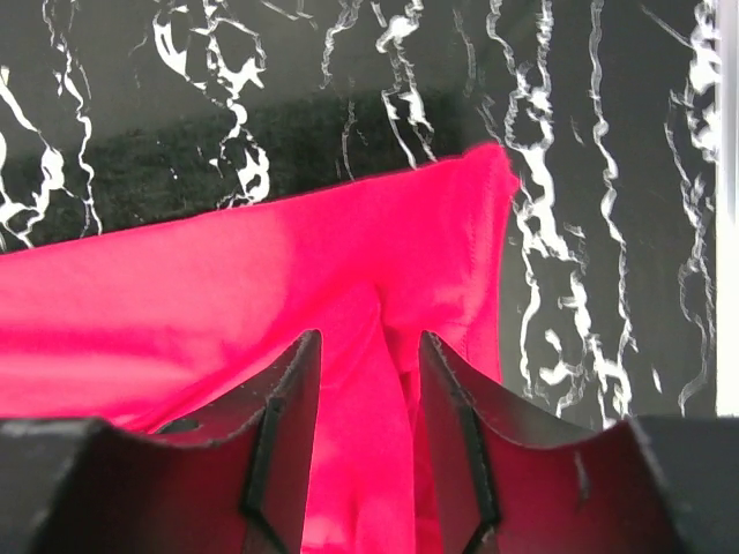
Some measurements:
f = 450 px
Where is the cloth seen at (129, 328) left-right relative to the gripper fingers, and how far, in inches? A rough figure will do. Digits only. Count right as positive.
-5
